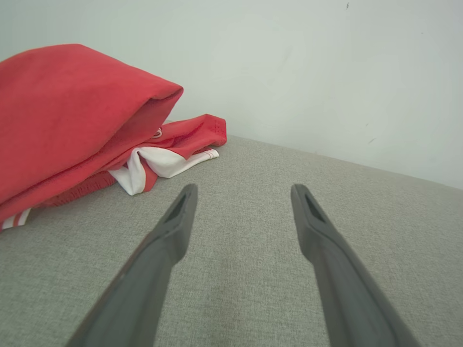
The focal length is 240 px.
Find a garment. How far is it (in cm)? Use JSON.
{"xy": [43, 124], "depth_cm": 16.5}
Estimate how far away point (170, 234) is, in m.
0.08
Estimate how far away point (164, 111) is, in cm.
22.0
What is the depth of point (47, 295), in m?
0.15
